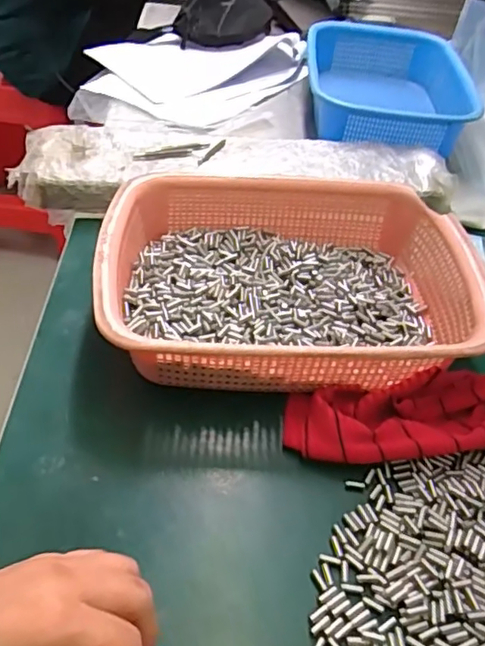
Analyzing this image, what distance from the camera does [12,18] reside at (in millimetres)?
1253

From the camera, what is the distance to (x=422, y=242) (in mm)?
532

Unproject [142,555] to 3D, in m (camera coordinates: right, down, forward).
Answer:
(-0.061, 0.142, 0.356)

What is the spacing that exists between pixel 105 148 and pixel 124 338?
30.4cm

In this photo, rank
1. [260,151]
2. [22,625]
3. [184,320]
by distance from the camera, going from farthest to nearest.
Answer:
[260,151], [184,320], [22,625]

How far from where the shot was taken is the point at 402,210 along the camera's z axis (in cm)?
54.0

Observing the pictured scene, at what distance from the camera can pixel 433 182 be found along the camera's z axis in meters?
0.622

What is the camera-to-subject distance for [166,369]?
0.418 metres

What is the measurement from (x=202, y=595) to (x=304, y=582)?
0.061 m

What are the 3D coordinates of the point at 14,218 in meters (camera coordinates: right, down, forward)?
(-0.614, -0.282, 1.552)

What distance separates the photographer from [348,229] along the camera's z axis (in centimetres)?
56.6

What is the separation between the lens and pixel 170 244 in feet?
1.706

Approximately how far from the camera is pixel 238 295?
0.478m

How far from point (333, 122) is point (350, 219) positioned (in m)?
0.201

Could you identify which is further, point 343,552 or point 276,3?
point 276,3

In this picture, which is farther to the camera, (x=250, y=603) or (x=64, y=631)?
(x=250, y=603)

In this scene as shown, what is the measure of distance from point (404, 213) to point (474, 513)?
0.276 metres

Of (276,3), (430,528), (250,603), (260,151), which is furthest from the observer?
(276,3)

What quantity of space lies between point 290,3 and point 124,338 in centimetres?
88.5

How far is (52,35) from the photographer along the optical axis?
48.79 inches

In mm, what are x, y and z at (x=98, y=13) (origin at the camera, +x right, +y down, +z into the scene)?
(-306, -657, 1216)

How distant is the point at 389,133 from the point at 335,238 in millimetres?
205

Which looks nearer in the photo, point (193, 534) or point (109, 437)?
point (193, 534)
